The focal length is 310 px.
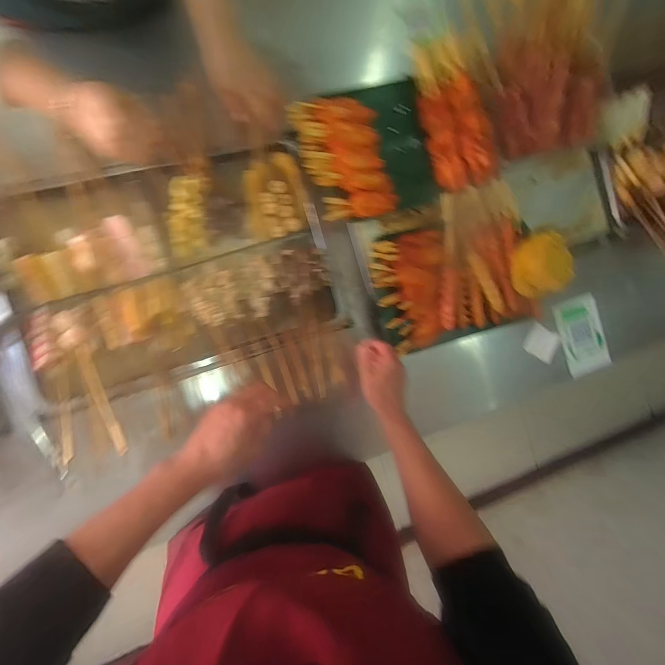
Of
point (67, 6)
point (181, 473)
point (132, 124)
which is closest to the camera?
point (181, 473)

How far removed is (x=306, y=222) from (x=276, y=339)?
0.831ft

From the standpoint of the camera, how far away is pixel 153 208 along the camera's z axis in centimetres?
59.2

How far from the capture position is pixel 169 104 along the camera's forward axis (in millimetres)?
531

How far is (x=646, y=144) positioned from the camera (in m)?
0.818

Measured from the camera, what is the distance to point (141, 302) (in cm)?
57.6

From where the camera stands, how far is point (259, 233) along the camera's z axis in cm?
63.1

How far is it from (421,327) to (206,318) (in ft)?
1.434

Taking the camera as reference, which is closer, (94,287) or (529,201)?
(94,287)

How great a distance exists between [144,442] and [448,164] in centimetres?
81.5

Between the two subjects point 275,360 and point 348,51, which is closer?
point 275,360

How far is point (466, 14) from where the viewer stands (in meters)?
0.643

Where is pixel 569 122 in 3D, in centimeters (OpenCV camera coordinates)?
(52.4, -46.5, 67.8)

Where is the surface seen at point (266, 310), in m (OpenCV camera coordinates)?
(-0.131, -0.044, 0.610)

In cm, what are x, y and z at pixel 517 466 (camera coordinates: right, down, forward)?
(101.8, 73.8, 168.8)

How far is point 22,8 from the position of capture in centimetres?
51.2

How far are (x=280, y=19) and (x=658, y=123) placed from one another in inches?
38.72

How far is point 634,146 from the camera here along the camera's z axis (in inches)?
31.77

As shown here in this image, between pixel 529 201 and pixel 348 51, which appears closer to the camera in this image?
pixel 348 51

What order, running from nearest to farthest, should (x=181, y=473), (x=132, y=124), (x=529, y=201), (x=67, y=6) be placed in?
(x=181, y=473), (x=132, y=124), (x=67, y=6), (x=529, y=201)

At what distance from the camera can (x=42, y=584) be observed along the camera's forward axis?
286 millimetres

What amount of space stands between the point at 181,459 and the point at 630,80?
1.241 metres

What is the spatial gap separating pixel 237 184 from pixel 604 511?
6.215 feet
